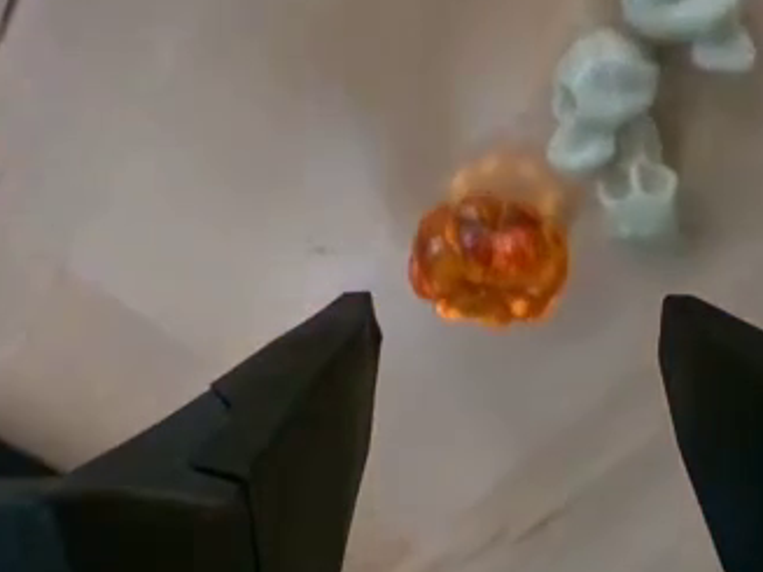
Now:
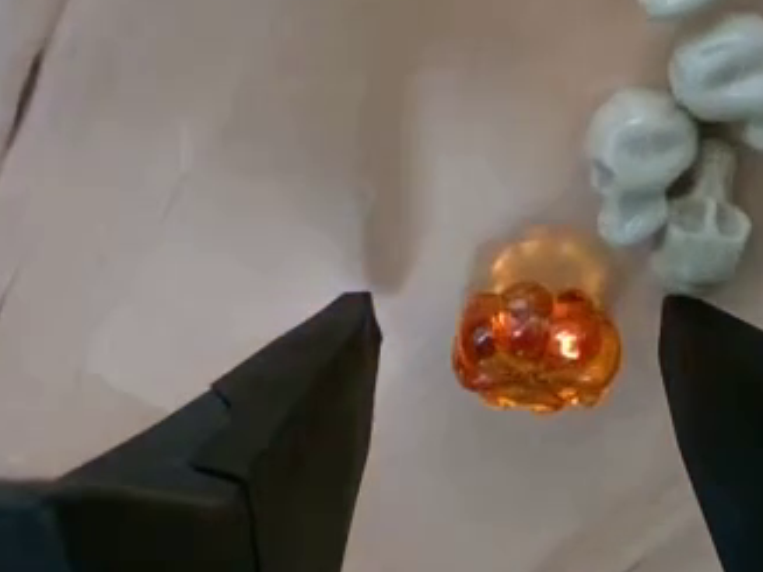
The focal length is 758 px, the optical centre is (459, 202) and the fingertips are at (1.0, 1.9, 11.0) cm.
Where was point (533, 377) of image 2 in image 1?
[483, 287]
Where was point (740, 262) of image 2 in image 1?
[673, 216]
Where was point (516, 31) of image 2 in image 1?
out of view
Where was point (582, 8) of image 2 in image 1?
out of view
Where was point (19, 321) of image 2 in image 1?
[6, 215]
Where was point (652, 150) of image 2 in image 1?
[618, 88]
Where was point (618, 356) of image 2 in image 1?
[564, 269]
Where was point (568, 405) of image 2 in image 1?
[517, 317]
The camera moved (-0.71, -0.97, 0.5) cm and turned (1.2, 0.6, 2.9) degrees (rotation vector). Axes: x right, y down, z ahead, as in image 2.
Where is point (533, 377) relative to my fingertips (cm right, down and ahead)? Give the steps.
Same point in image 1: (483, 287)
Lens distortion: small
Without the rotation = (483, 287) rotated by (-1.2, -0.6, -2.9) degrees = (480, 302)
Parallax in y = 302 - 377 = -75 px
Pixels from centre = 302 - 202 = 100 px
Depth = (focal length × move down - pixels from centre × move ahead) / parallax = (758 × (-0.97) - 100 × 0.5) / (-75) = (-735.26 - 50) / (-75) = -785.26 / (-75) = 10.5 cm
Right of the camera = (x - centre x) × depth / focal length = (533 - 459) × 10.5 / 758 = 1.0 cm
Down from the camera = (y - centre y) × depth / focal length = (377 - 202) × 10.5 / 758 = 2.4 cm
From the fingertips = (right, down, depth) - fingertips = (1.0, 2.4, 10.5) - (1.0, 1.9, 11.0) = (0.0, 0.5, -0.5) cm
If I closed now, would that point be between the fingertips? yes
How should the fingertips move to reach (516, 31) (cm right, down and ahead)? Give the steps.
Same point in image 1: out of view, so can't triangulate
Depth ≈ 9.2 cm
Right of the camera = (x - centre x) × depth / focal length = (516 - 459) × 9.2 / 758 = 0.7 cm
Down from the camera = (y - centre y) × depth / focal length = (31 - 202) × 9.2 / 758 = -2.1 cm
From the fingertips = (right, down, depth) - fingertips = (0.7, -2.1, 9.2) - (1.0, 1.9, 11.0) = (-0.3, -4.0, -1.8) cm
If I closed now, would that point be between the fingertips? no
